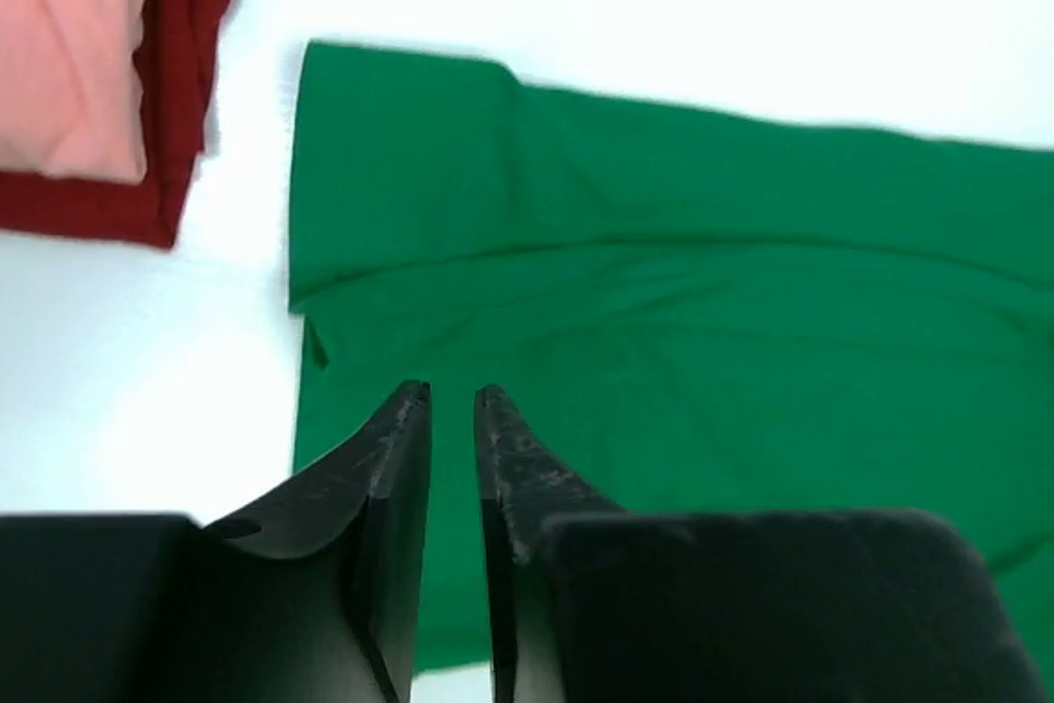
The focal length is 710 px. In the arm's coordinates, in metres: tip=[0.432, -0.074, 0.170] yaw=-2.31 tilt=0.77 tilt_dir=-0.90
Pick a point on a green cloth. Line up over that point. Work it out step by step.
Green cloth: pixel (734, 311)
Where the gripper would land: (414, 308)
Error right in the picture ~ 0.143 m
Error up in the picture ~ -0.005 m
Picture right, in the arm's axes = (cos(yaw), sin(yaw)) = (cos(-2.31), sin(-2.31)) = (-0.674, -0.739)
Picture up, in the arm's axes = (-sin(yaw), cos(yaw)) = (0.739, -0.674)
Move = error right * picture right + error up * picture up = 0.143 * (-0.674, -0.739) + (-0.005) * (0.739, -0.674) = (-0.100, -0.102) m
Goal = tip + move = (0.432, -0.074) + (-0.100, -0.102) = (0.332, -0.176) m
Length of the move = sqrt((-0.100)**2 + (-0.102)**2) = 0.143 m
Lined up before the move (within 0.02 m)? 0.143 >= 0.02, so no
